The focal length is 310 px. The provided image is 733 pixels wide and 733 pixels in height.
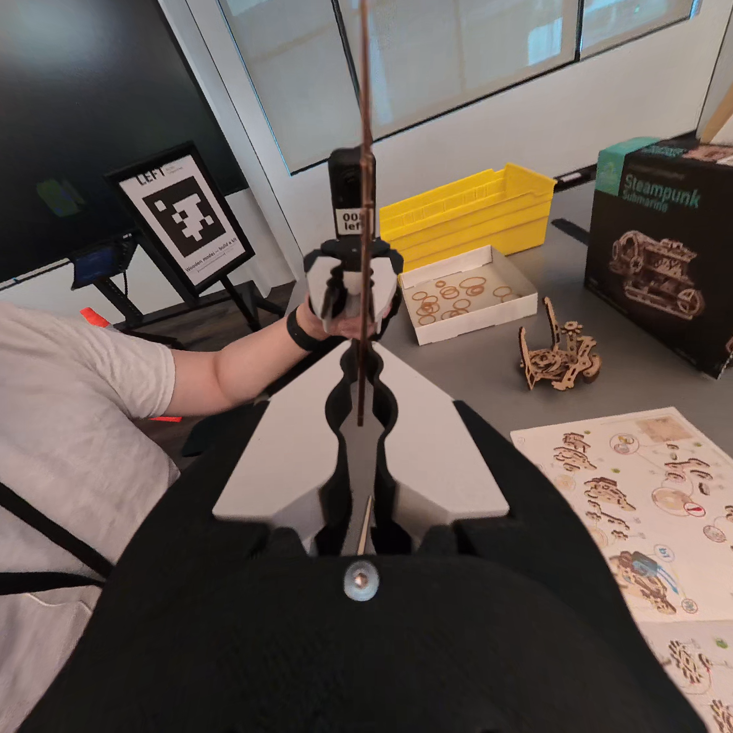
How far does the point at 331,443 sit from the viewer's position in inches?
3.15

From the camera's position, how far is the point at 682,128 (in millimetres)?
2382

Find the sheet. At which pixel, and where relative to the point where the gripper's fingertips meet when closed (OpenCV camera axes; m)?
(364,119), offset (0.000, -0.147, 0.046)

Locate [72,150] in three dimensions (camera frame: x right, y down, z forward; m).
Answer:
(-1.175, -0.862, 1.230)

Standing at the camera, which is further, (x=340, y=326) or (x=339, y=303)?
(x=340, y=326)

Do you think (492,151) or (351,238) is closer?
(351,238)

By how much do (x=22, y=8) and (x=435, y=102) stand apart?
7.500 feet

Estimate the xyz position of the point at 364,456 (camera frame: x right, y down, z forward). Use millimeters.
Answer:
(-2, 102, 348)

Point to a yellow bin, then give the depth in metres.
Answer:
[468, 214], 0.502 metres

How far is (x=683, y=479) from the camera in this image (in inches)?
9.04

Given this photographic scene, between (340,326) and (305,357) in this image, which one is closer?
(340,326)

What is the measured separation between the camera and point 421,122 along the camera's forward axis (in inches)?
94.94

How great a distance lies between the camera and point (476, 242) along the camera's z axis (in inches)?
21.35

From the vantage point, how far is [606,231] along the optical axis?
1.173 ft

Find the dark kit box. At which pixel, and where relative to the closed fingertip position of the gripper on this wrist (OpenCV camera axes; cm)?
[658,254], offset (28.5, -9.6, 14.5)

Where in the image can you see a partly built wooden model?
[559,353]

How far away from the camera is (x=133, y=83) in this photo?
1100 millimetres

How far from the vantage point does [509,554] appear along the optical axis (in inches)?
2.26

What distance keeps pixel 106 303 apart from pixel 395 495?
3.940m

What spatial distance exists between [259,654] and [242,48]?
10.541 ft

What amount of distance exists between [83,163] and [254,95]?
1.546m
